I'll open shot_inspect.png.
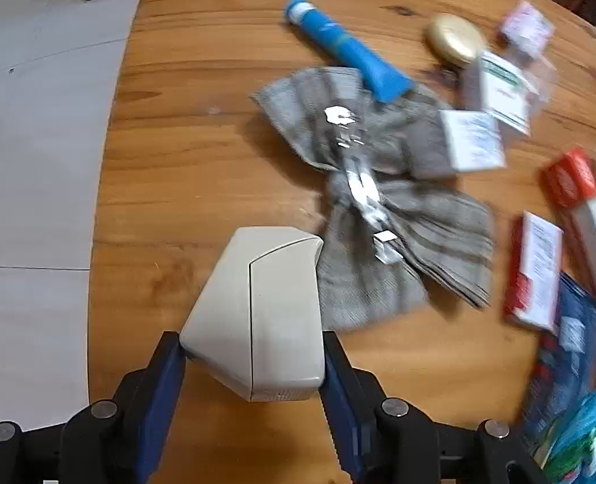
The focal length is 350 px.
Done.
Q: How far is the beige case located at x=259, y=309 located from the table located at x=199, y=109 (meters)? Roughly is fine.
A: Somewhere around 0.14m.
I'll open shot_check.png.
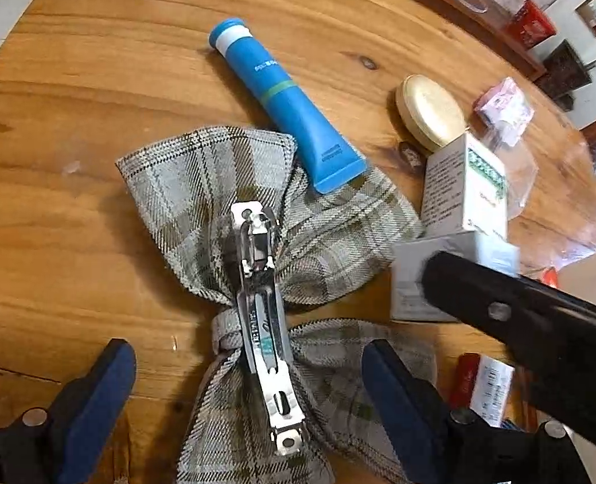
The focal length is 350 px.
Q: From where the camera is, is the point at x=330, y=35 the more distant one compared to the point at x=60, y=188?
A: yes
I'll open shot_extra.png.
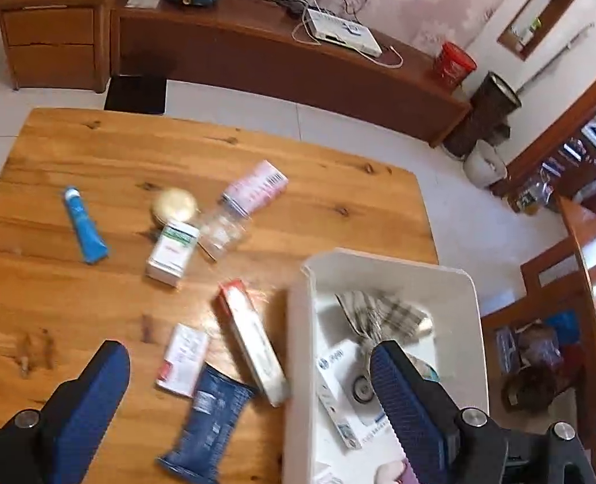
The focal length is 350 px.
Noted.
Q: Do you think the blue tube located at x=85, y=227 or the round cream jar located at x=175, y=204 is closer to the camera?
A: Looks like the blue tube.
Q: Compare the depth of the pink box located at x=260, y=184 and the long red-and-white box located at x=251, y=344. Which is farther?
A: The pink box is further away.
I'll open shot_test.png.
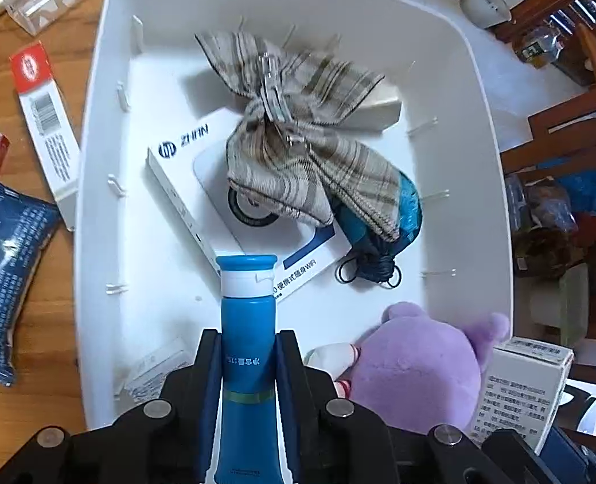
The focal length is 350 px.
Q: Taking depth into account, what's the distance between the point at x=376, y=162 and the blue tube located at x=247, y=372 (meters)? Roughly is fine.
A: Around 0.15m, point to point.
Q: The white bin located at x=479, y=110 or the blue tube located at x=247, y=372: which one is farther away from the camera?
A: The white bin is farther.
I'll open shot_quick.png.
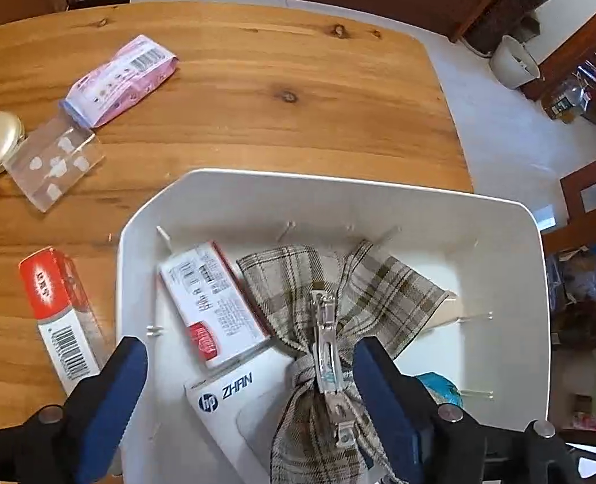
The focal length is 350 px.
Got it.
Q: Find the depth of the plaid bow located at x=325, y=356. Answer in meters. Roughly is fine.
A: Maybe 0.17m.
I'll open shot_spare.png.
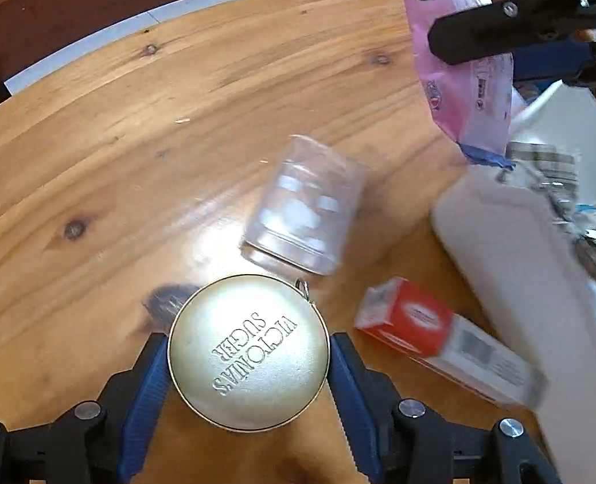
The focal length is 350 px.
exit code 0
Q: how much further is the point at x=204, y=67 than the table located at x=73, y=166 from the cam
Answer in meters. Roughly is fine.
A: 0.05m behind.
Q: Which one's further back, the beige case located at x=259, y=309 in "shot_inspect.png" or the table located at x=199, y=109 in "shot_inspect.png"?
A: Farther: the table
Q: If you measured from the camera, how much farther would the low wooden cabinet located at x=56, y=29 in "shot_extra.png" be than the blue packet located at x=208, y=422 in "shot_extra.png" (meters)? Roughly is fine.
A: by 0.63m
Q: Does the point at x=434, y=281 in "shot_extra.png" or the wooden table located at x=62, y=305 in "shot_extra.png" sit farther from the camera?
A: The more distant is the point at x=434, y=281 in "shot_extra.png".
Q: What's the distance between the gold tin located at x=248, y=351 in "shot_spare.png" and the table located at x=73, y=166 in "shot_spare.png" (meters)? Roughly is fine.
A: I'd say 0.19m.
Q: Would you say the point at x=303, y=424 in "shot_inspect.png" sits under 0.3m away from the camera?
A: yes
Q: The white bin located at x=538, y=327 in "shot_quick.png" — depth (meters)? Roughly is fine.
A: 0.19m.
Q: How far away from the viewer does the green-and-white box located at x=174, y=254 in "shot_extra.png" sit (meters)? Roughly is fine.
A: About 0.35m from the camera.
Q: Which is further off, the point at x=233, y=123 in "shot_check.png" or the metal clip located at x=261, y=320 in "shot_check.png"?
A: the point at x=233, y=123 in "shot_check.png"
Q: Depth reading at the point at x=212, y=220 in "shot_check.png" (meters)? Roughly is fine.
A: About 0.11m.
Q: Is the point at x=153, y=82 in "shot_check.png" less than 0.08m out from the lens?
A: no
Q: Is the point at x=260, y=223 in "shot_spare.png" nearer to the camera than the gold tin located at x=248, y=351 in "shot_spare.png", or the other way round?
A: The gold tin located at x=248, y=351 in "shot_spare.png" sits closer.
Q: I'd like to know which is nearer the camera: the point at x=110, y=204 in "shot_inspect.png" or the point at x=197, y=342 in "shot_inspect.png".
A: That's the point at x=197, y=342 in "shot_inspect.png".
